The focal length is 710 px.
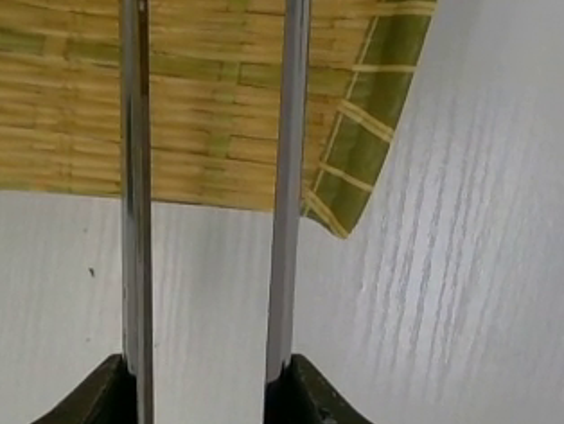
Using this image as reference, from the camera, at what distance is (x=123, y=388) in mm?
122

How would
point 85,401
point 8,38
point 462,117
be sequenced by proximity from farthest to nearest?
point 462,117, point 8,38, point 85,401

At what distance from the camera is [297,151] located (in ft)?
0.688

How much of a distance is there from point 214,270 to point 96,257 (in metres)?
0.041

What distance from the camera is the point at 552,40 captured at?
23.5 cm

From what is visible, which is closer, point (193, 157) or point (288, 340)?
point (193, 157)

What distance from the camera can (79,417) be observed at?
0.100 m

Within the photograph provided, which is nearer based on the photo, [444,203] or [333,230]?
[333,230]

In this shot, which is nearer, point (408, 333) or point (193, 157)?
point (193, 157)

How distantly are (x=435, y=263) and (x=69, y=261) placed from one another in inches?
4.94

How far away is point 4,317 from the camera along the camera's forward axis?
0.240 metres

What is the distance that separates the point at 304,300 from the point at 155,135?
77mm

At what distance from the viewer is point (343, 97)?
207mm

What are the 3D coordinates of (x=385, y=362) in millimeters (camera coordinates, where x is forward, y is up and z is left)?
(247, -53, -36)

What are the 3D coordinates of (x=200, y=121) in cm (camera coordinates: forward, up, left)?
(21.1, 2.7, 2.5)

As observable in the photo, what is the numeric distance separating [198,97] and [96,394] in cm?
12.0

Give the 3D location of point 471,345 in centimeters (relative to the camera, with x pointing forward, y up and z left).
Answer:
(24.8, -4.7, -6.6)

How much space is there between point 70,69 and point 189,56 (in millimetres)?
36

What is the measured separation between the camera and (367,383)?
9.77 inches

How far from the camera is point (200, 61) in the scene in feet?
0.698

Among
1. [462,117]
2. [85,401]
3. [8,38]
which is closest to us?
[85,401]

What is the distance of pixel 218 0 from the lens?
0.214 meters

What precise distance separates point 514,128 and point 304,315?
0.303ft
